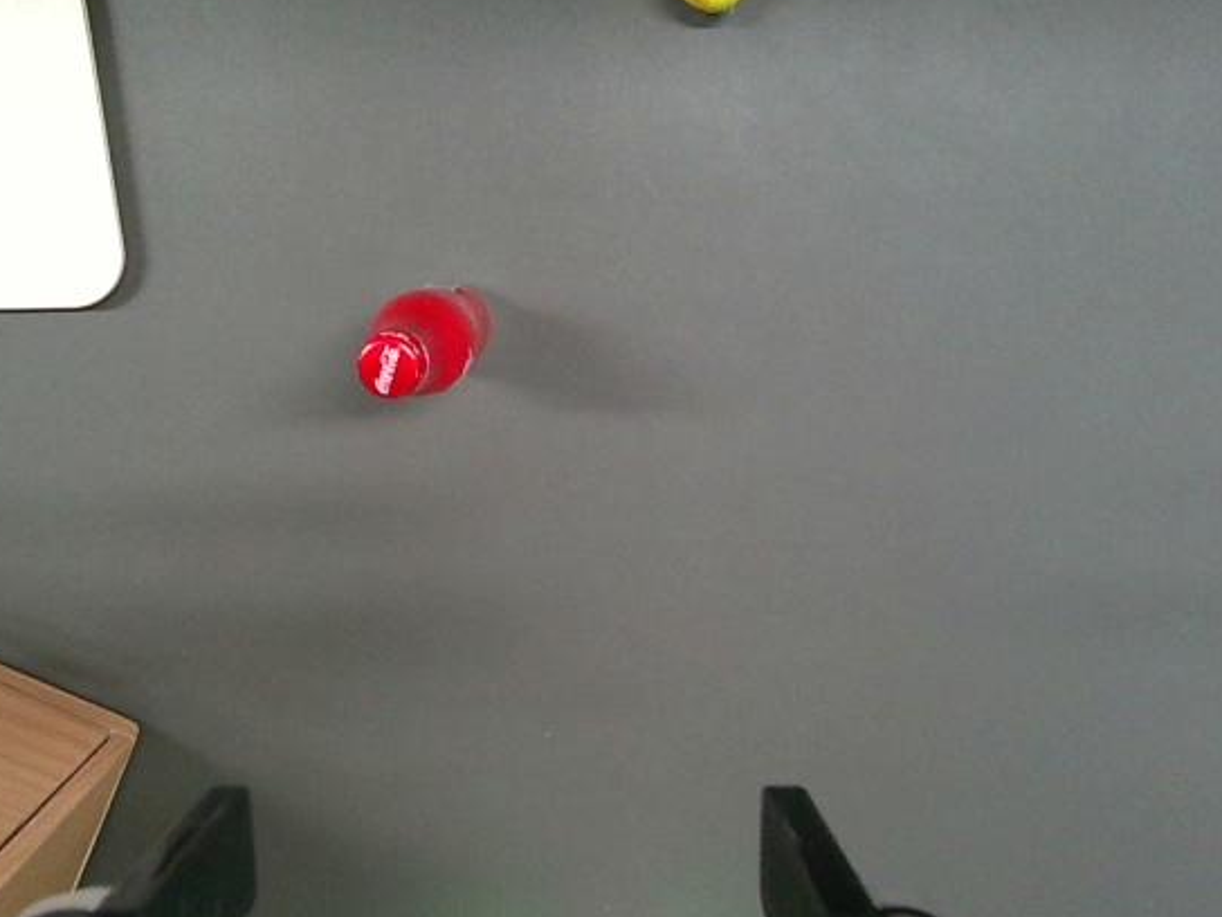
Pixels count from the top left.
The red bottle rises 182 millimetres from the table.
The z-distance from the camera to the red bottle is 386 millimetres.
